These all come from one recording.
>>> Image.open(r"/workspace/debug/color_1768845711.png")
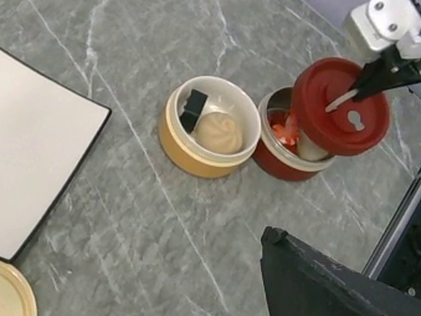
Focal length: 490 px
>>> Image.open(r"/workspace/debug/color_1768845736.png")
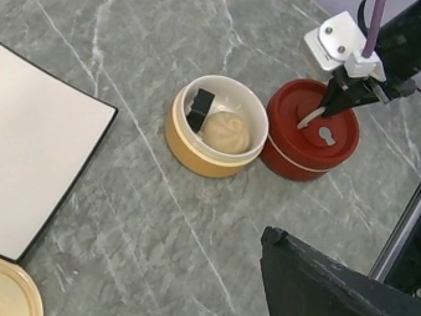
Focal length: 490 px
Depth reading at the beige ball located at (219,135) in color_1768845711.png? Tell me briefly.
Roughly 57.1 centimeters from the viewpoint.
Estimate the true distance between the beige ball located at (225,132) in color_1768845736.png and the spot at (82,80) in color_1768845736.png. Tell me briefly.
About 18.3 centimeters, straight-line.
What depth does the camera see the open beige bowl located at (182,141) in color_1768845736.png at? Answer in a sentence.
I'd estimate 54.6 centimeters.
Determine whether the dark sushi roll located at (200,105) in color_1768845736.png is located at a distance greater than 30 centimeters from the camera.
Yes
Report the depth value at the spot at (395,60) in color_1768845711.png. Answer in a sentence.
The depth is 40.8 centimeters.
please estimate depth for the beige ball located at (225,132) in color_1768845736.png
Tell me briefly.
56.8 centimeters, roughly.
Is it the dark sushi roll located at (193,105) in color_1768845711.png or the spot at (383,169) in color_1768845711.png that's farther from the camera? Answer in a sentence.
The spot at (383,169) in color_1768845711.png is farther.
